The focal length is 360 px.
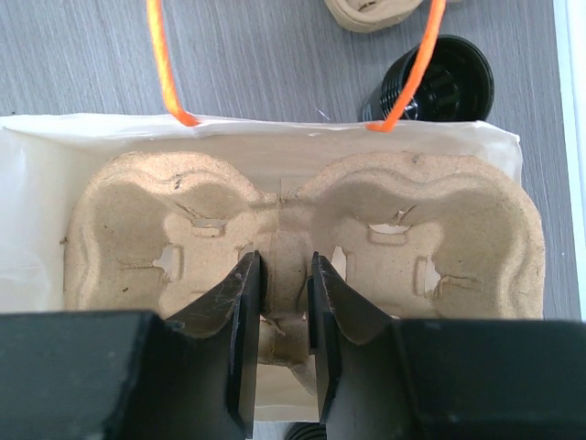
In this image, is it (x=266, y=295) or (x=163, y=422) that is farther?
(x=266, y=295)

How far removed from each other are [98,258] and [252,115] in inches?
10.62

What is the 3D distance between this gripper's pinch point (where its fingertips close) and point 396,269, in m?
0.060

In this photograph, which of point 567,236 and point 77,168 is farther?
point 567,236

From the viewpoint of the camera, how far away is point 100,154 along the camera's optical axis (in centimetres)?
16.2

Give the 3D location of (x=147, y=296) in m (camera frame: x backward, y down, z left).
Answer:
(-0.184, 0.040, 0.076)

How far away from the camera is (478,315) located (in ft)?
0.498

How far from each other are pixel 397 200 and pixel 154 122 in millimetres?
107

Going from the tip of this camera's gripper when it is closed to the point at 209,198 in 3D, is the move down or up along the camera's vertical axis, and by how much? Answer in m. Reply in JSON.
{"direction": "up", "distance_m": 0.027}

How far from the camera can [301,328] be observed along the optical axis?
0.136m

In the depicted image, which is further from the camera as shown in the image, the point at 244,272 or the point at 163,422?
the point at 244,272

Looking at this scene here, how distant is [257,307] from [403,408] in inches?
2.88

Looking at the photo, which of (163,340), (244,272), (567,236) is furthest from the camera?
(567,236)

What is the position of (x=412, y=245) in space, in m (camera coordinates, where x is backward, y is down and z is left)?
(-0.176, 0.013, -0.058)

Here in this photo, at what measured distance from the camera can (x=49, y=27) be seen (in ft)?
1.158

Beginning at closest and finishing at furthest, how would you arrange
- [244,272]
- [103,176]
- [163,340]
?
[163,340], [244,272], [103,176]

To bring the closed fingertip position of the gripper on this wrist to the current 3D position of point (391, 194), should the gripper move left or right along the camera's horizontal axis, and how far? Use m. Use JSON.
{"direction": "right", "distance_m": 0.042}

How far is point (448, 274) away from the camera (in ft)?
0.555

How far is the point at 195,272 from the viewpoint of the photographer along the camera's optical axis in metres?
0.188

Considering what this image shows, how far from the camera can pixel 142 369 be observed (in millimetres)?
35

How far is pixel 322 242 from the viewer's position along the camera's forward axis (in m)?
0.159

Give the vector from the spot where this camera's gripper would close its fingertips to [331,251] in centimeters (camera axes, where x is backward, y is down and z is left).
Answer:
(-2.5, -0.2, -2.1)

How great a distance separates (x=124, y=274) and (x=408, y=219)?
141 mm

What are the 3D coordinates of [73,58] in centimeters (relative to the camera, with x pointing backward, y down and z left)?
(-35.9, -16.3, 22.3)

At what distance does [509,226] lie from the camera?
144 mm

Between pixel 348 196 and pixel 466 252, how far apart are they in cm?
6.1

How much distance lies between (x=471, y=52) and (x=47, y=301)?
34.8cm
